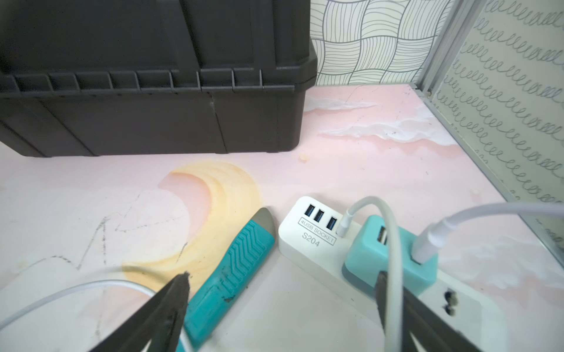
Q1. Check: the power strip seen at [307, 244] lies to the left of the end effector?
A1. no

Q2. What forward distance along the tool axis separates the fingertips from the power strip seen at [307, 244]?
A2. approx. 0.064 meters

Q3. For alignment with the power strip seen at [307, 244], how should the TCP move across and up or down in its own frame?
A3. right: 0.024 meters, down: 0.039 meters

